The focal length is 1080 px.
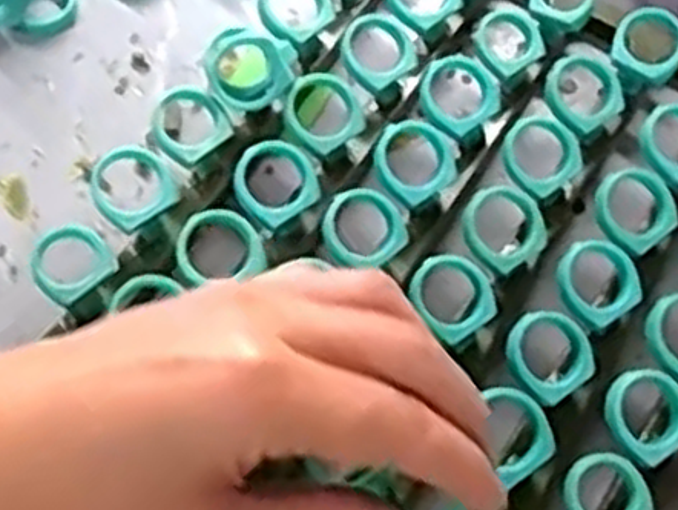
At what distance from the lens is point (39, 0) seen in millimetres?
448

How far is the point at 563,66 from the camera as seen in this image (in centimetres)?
40.7

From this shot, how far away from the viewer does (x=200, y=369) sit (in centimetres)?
25.8

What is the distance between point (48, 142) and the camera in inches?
17.03

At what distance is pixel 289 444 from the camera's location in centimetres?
26.3

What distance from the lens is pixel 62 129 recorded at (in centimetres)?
43.5

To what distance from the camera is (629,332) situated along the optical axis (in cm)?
38.7

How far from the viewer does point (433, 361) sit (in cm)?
29.4

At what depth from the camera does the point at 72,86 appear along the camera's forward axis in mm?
443
